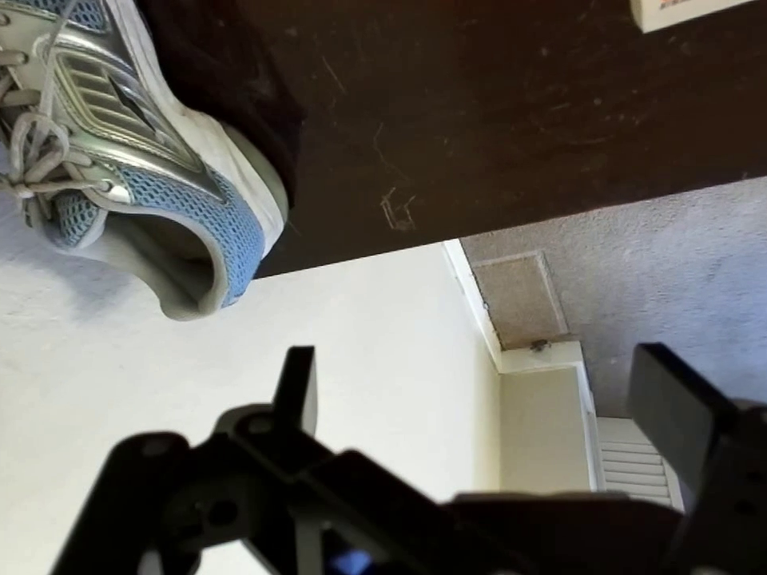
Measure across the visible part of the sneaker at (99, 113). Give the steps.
True size ≈ 11.7 cm
Edge pixels: (24, 218), (152, 41)
Size in the image = √((152 − 24)² + (218 − 41)²) = 218 px
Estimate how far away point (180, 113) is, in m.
0.328
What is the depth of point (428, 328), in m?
1.144
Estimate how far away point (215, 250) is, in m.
0.319
